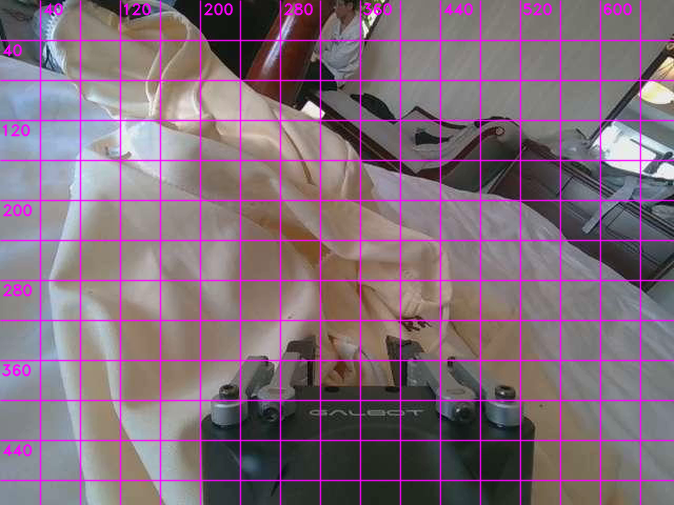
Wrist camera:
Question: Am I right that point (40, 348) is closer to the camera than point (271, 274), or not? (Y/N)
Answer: Y

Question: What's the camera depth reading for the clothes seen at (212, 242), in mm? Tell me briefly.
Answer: 239 millimeters from the camera.

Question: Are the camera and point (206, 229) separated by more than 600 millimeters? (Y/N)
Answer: N

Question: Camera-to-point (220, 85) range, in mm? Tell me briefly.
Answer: Maybe 370 millimeters.

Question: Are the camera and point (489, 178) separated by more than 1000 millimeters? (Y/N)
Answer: Y

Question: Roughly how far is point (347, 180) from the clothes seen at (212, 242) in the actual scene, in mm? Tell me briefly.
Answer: Approximately 159 millimeters.

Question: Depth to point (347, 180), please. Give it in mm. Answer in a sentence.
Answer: The camera is 362 millimeters from point (347, 180).

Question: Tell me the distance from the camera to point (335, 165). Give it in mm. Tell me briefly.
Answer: Looks like 362 millimeters.

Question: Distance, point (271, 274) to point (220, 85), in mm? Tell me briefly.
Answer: About 213 millimeters, straight-line.

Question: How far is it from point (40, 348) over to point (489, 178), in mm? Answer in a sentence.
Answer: It's about 3538 millimeters.

